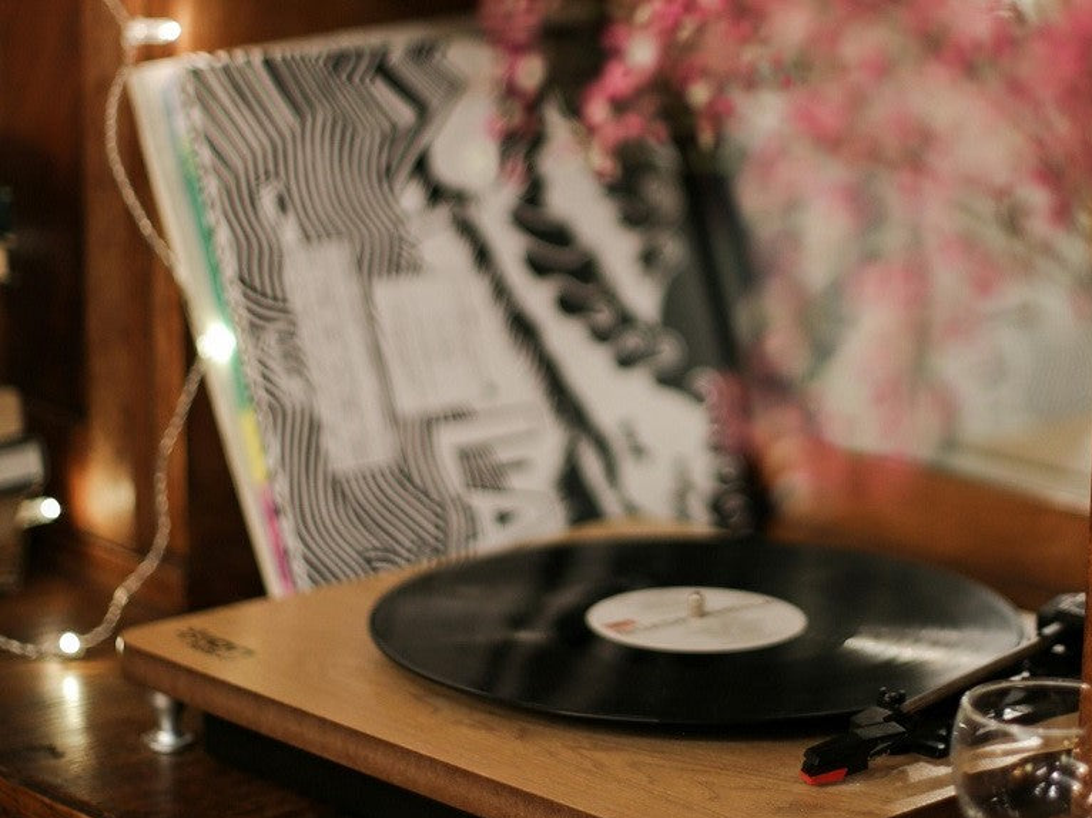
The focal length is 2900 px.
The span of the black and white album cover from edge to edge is 0.3 meters.
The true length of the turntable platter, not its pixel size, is 0.3 meters.
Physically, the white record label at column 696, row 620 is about 0.1 meters in length.
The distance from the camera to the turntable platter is 1.3 meters.
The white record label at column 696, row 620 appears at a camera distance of 1.3 meters.
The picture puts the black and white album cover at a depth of 1.6 meters.
